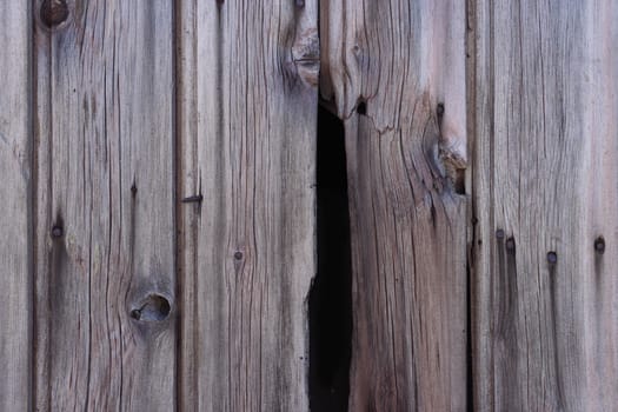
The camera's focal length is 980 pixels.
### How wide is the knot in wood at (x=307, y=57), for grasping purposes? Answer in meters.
roughly 0.023 m

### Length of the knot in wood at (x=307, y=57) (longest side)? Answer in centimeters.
Roughly 4.7 cm.

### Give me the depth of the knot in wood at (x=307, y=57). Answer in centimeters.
The depth is 82.4 cm.

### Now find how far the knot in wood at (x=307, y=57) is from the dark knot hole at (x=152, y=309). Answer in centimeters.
Straight line: 24.6 cm.

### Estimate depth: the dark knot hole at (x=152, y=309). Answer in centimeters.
That's 81.5 cm.

